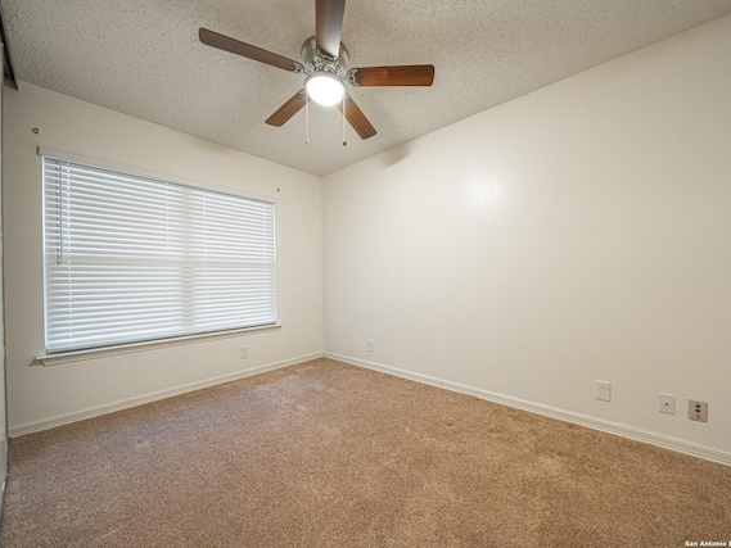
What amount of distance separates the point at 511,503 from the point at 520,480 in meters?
0.18

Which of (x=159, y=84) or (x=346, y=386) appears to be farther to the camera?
(x=346, y=386)

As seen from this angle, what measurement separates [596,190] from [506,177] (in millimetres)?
629

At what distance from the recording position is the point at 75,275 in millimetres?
2327

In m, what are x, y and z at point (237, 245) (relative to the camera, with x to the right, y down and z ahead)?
(-1.39, -0.31, 3.23)

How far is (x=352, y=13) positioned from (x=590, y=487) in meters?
2.76

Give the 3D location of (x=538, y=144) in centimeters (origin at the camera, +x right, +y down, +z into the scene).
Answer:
(134, -99, 207)

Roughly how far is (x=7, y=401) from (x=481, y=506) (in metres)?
2.99

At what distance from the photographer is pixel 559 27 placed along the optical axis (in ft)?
5.09

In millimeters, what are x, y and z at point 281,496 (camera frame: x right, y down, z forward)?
(-399, 1091, 1418)

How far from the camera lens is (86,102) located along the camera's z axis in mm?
2354

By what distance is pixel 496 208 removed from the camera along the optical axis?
7.53 feet

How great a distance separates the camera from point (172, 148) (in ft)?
9.01

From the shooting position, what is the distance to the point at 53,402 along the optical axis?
2214 mm

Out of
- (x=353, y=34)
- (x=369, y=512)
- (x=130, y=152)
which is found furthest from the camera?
(x=130, y=152)

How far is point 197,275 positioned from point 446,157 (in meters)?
2.71

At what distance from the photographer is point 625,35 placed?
1568 millimetres

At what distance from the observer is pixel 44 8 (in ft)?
5.27

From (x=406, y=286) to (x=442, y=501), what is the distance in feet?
6.21

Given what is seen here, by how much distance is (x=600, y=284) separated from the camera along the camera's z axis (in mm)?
1806

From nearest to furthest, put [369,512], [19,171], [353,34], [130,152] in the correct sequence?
[369,512]
[353,34]
[19,171]
[130,152]

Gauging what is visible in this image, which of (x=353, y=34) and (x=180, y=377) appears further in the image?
(x=180, y=377)

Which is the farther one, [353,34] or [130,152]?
[130,152]
